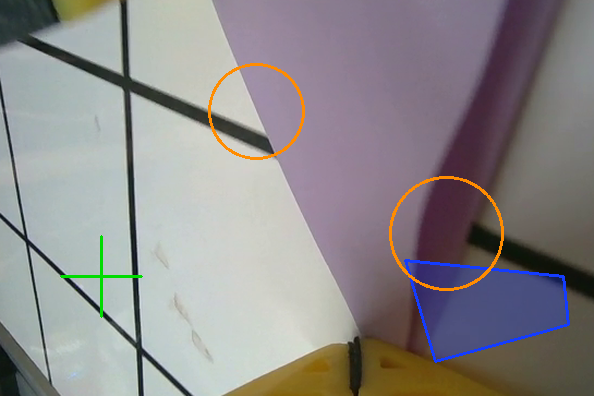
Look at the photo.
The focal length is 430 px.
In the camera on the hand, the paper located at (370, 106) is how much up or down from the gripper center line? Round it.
Up: 2 in

